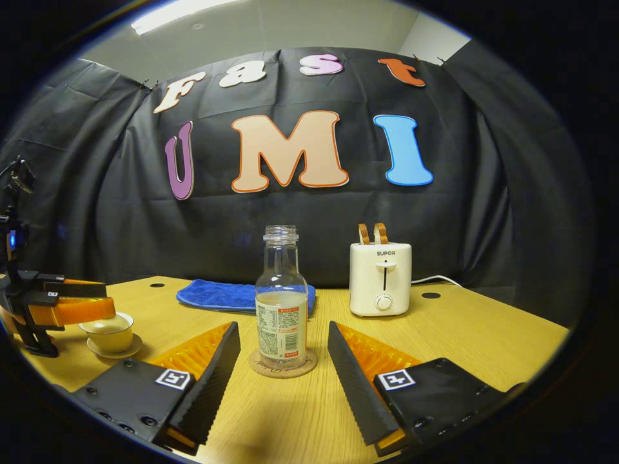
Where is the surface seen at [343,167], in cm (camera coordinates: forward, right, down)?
(60.2, 10.7, -22.5)

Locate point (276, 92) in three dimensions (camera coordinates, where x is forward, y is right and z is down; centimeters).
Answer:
(62.7, -11.1, -62.4)

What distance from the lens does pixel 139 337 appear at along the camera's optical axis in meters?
0.19

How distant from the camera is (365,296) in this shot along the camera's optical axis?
0.37m

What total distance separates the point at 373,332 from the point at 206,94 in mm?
1155

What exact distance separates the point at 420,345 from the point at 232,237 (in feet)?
2.04

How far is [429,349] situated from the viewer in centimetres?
21.9

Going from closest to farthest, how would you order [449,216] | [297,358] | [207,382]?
[207,382]
[297,358]
[449,216]

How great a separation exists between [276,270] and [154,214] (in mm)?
798

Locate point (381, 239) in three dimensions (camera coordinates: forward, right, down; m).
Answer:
(0.450, 0.164, 0.018)

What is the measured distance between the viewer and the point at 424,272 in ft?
1.89

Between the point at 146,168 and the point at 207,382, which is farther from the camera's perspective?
the point at 146,168

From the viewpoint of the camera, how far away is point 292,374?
19.0cm

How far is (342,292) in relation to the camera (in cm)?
57.6

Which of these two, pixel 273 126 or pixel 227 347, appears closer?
pixel 227 347

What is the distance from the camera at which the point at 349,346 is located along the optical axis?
108 millimetres

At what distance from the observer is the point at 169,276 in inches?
27.28

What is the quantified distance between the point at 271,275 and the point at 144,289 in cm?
58.5

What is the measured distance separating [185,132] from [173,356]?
0.89m

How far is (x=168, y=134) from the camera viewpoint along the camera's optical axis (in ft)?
2.25

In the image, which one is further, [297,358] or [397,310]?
[397,310]

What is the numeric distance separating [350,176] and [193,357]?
0.62 metres

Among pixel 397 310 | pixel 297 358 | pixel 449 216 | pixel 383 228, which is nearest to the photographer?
pixel 297 358
